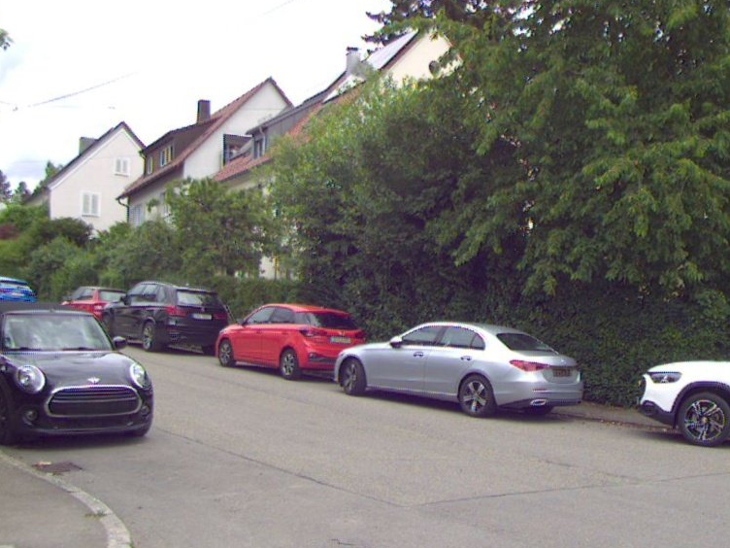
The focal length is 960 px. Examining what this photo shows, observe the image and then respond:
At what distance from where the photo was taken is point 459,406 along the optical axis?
50.1ft

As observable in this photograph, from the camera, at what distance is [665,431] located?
44.9 feet

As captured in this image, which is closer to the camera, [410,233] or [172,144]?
[410,233]

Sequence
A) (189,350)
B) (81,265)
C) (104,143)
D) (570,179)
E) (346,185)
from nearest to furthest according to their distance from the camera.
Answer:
(570,179) → (189,350) → (346,185) → (81,265) → (104,143)

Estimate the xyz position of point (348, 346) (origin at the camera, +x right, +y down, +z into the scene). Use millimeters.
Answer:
(-311, 1241, 16967)

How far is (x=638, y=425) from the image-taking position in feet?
47.4

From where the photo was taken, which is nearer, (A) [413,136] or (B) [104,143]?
(A) [413,136]

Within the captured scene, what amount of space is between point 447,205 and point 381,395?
6740mm

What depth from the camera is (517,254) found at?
1803 cm

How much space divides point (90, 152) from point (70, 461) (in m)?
61.3

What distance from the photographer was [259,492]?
8.07 metres

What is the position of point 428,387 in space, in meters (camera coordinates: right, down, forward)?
(1.06, 1.82, 15.76)

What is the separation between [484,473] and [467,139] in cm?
979

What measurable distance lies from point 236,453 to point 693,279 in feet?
34.3

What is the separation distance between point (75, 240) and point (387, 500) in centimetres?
4010

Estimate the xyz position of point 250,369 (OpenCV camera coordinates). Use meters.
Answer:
(-2.33, 1.87, 19.36)

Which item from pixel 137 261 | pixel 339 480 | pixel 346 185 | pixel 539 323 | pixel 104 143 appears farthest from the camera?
pixel 104 143

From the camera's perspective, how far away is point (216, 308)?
951 inches

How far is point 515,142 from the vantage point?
1780 centimetres

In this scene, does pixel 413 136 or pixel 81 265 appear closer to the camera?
pixel 413 136

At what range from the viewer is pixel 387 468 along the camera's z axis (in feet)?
30.4

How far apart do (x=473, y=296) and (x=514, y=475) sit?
35.9 ft

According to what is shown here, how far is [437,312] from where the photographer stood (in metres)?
21.1
